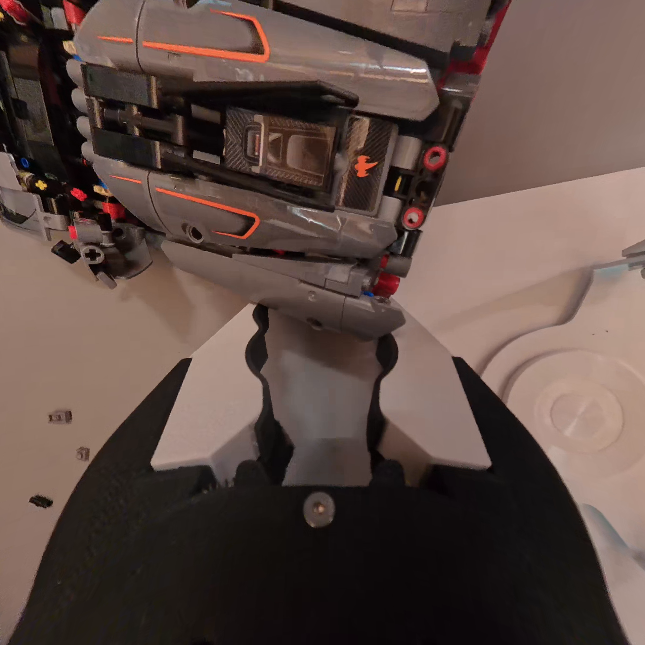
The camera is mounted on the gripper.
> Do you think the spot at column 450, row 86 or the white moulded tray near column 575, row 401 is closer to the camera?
The spot at column 450, row 86.
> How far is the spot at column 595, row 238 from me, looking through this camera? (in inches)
5.2 inches.
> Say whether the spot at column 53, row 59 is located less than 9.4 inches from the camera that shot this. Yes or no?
Yes.
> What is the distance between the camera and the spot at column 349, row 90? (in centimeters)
7.3 centimeters.
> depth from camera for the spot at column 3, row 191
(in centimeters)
13.7 centimeters.
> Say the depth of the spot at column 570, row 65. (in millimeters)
139 millimeters.
